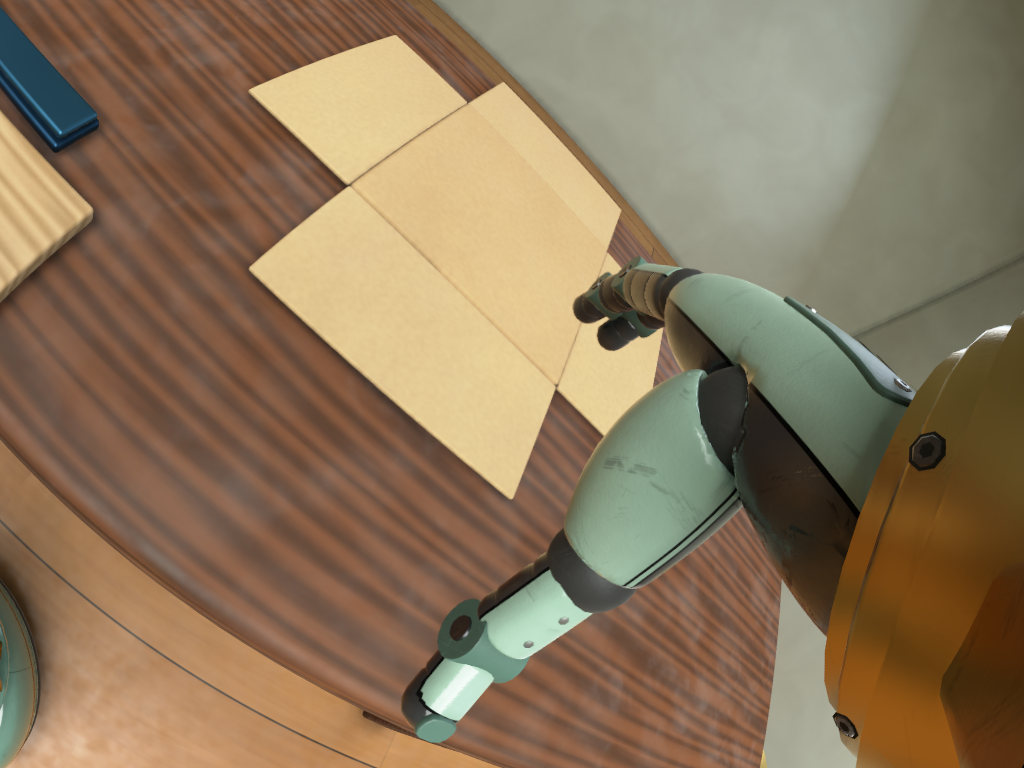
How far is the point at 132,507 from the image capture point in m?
0.190

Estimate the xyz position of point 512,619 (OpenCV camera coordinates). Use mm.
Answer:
(0, 44, 92)

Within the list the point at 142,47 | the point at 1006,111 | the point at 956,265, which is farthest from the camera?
the point at 956,265

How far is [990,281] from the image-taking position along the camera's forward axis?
2080 millimetres

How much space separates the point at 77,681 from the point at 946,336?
11.795 ft

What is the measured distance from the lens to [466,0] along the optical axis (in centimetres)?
219.1

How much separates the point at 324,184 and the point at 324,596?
266mm

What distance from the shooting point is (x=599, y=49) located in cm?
220.2

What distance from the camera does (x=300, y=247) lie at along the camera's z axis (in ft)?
0.970

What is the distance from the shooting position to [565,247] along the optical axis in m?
0.498

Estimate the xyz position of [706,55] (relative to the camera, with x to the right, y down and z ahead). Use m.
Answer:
(0.928, -1.567, 2.048)

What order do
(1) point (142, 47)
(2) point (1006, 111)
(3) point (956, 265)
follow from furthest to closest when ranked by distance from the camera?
(3) point (956, 265) → (2) point (1006, 111) → (1) point (142, 47)

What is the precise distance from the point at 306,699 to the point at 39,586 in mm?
558

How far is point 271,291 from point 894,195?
9.781 ft

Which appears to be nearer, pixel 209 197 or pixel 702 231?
pixel 209 197

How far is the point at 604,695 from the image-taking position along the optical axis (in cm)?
33.6

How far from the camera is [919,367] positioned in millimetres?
2230

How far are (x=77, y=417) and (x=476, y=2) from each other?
2.805 metres

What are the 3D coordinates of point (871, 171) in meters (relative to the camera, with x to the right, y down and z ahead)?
(1.842, -1.089, 2.100)

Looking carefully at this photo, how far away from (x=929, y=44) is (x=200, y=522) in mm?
2987

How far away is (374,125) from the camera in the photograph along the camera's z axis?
0.379 m

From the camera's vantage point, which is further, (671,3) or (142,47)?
(671,3)

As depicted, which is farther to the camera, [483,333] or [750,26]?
[750,26]
